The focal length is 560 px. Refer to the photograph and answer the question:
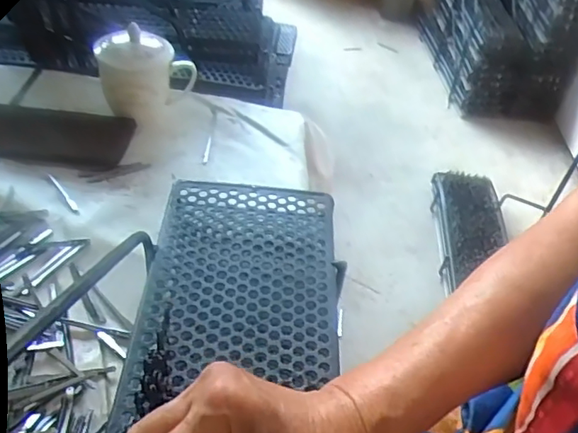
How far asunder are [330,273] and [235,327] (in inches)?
3.65

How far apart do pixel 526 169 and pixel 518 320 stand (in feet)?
5.02

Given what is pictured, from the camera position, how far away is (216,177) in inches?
24.76

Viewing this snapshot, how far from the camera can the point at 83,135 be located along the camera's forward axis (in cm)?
62.6

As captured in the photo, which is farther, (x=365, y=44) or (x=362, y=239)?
(x=365, y=44)

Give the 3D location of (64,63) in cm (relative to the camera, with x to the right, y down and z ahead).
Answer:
(-31.4, -21.4, 78.0)

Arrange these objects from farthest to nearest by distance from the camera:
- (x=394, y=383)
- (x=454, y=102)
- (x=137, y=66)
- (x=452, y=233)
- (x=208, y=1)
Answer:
(x=454, y=102) > (x=452, y=233) > (x=208, y=1) > (x=137, y=66) > (x=394, y=383)

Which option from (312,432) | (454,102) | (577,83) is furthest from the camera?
(454,102)

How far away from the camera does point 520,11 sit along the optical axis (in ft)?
6.57

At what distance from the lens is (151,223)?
56.4 cm

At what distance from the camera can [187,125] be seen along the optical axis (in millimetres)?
697

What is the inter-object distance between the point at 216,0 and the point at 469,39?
1.47 m

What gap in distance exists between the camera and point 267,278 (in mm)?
440

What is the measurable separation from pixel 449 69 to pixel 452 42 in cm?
12.2

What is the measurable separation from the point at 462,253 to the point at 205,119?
764mm

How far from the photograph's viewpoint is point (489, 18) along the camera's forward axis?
2.00m

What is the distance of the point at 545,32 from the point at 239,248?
158.9 cm

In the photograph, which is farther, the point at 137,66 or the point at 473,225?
the point at 473,225

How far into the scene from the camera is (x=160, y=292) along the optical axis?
16.53 inches

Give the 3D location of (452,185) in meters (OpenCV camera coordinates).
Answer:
(0.422, -0.080, 1.443)

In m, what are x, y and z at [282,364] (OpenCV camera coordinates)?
(-0.004, 0.102, 0.386)

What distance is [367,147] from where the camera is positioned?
5.486 ft

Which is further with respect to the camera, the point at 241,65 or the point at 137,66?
the point at 241,65
